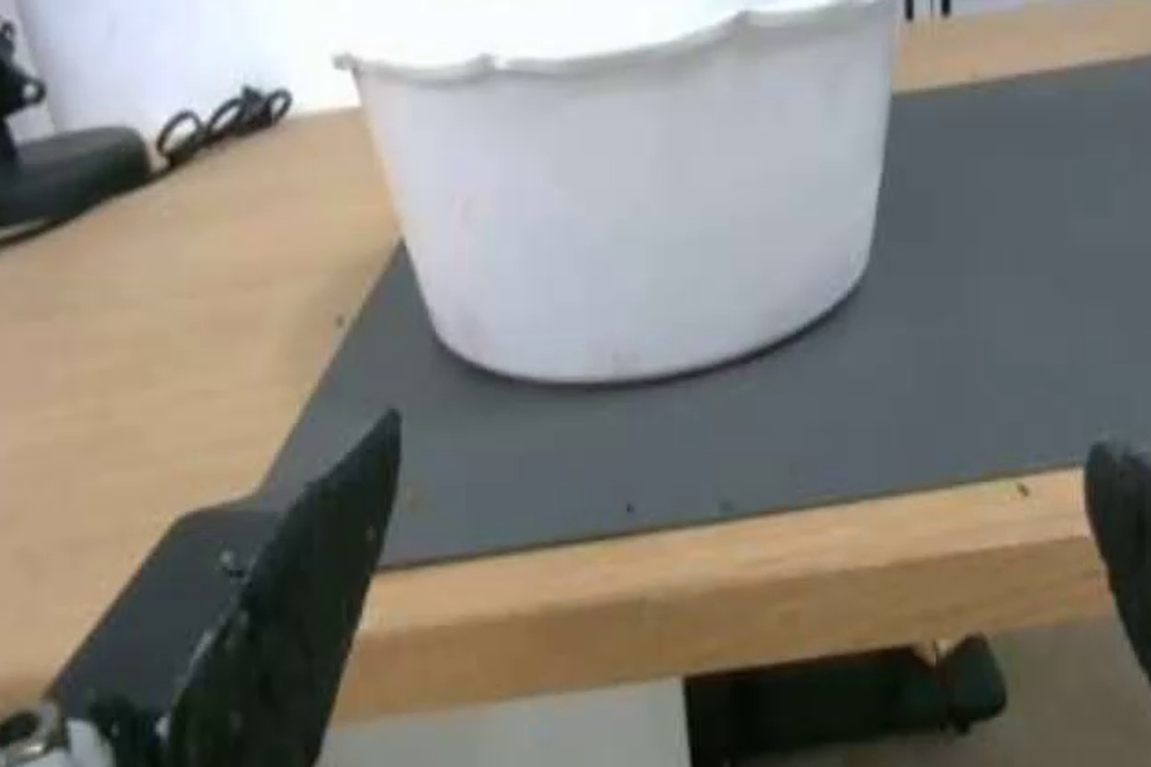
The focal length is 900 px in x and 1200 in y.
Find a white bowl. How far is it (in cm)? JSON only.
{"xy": [631, 142], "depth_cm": 26.9}
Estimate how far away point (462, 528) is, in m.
0.262
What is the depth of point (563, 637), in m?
0.241
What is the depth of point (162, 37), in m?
0.817
